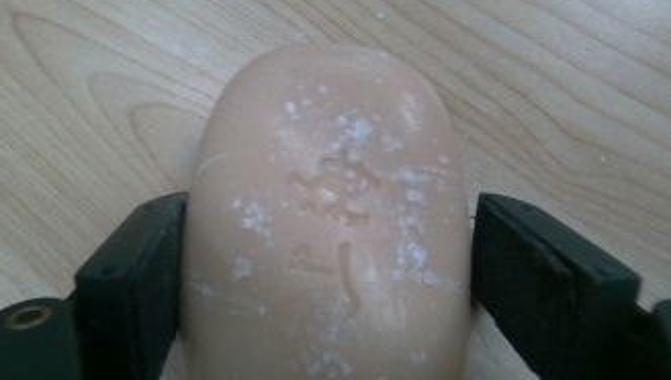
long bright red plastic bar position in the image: Not in frame.
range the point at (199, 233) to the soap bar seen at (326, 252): 0.9 in.
